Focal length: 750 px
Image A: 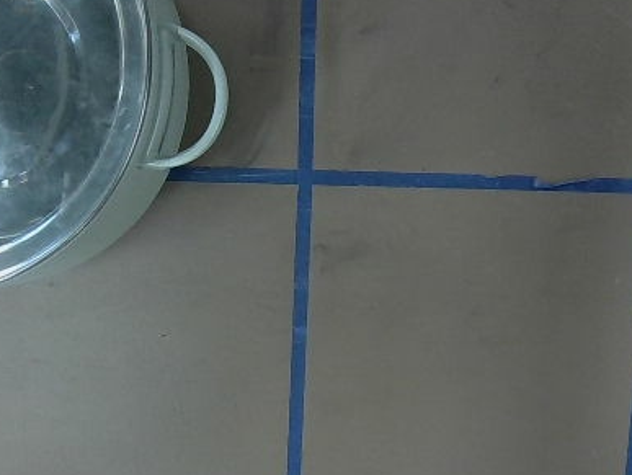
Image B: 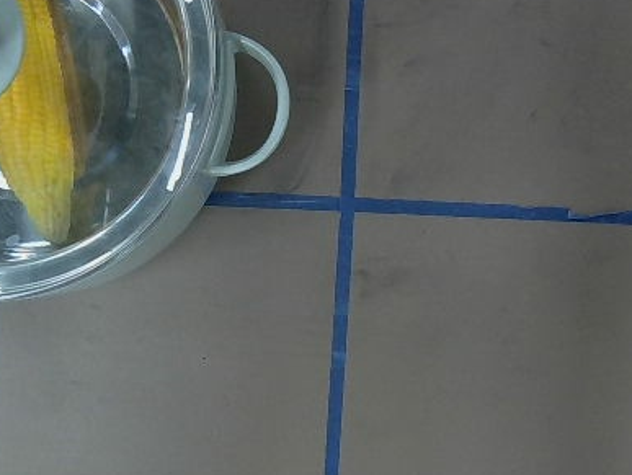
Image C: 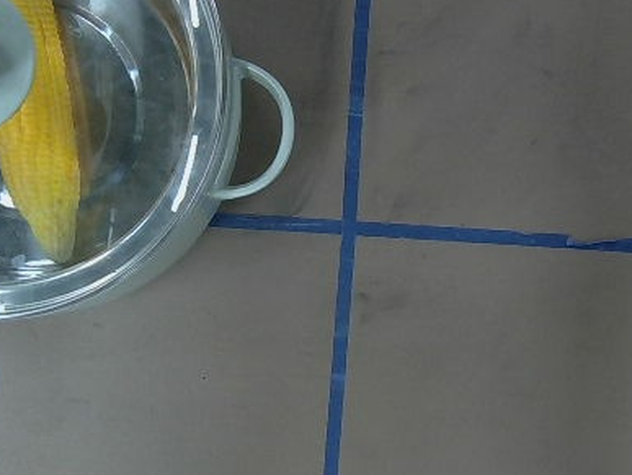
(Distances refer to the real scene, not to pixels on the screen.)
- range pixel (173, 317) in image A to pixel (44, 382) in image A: 3.9 inches
